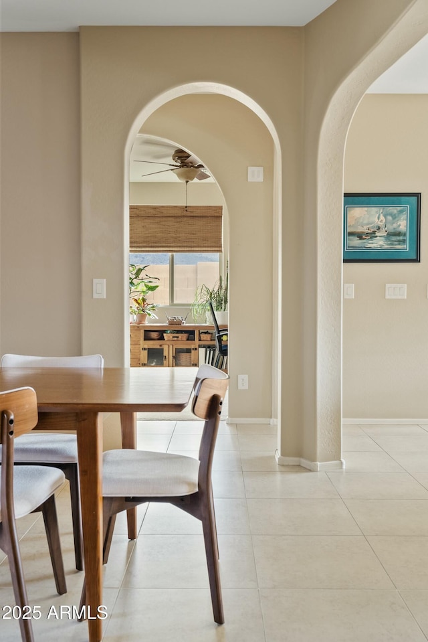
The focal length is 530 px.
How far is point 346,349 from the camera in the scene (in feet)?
14.1

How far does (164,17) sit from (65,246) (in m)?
1.45

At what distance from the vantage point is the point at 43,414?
1598 millimetres

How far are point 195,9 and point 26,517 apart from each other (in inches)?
112

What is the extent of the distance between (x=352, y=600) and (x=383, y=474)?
1.43 meters

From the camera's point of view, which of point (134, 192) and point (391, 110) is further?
point (134, 192)

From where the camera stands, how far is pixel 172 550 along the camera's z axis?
216 cm

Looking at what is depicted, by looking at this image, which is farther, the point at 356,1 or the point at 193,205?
the point at 193,205

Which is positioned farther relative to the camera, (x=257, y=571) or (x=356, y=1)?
(x=356, y=1)

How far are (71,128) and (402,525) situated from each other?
2.83 metres

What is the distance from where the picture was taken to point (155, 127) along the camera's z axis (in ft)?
13.8

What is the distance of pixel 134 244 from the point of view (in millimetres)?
7625

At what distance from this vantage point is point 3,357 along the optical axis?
2.46 meters

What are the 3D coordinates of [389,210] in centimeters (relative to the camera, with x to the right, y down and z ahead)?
(143, -90, 430)

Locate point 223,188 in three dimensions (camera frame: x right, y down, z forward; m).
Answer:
(0.08, -1.08, 4.30)

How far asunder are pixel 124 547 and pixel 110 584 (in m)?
0.30

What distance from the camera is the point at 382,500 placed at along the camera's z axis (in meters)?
2.71

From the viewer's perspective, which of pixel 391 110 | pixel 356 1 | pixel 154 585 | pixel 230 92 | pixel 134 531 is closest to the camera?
pixel 154 585

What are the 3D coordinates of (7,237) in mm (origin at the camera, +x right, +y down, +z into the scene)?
(-1266, -511, 3219)

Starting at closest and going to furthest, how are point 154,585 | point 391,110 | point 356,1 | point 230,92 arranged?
1. point 154,585
2. point 356,1
3. point 230,92
4. point 391,110

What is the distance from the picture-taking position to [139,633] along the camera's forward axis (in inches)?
63.7

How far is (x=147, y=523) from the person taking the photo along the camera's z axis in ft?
8.05

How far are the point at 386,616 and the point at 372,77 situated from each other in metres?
2.61
